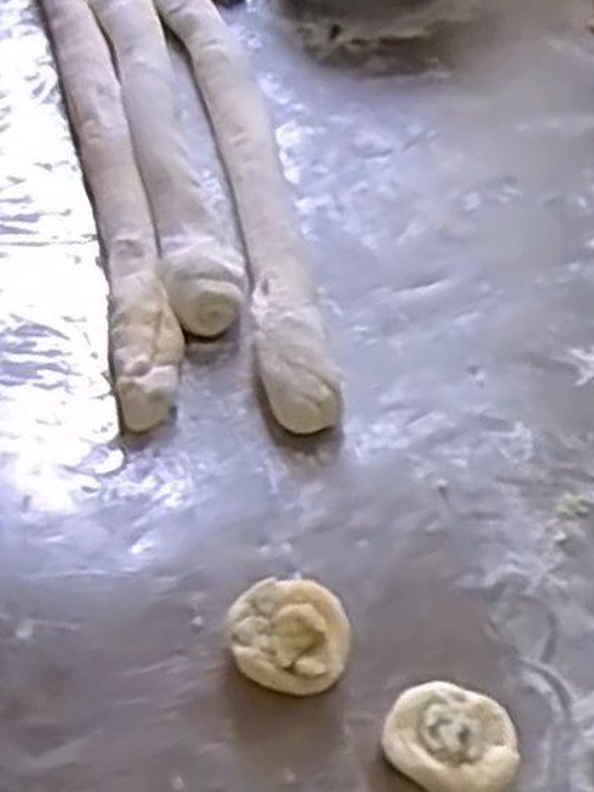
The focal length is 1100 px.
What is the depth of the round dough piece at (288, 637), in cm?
50.3
